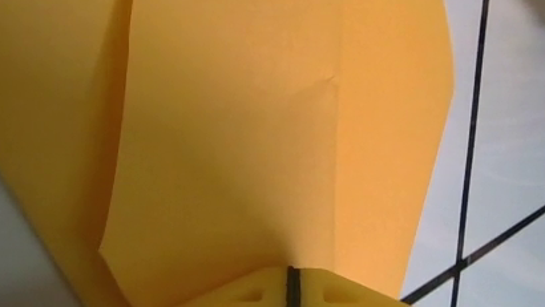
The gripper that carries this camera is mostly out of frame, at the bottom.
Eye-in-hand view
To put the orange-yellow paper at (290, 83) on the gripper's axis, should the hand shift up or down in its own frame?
up
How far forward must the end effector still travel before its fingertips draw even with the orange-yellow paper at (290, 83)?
0.5 inches
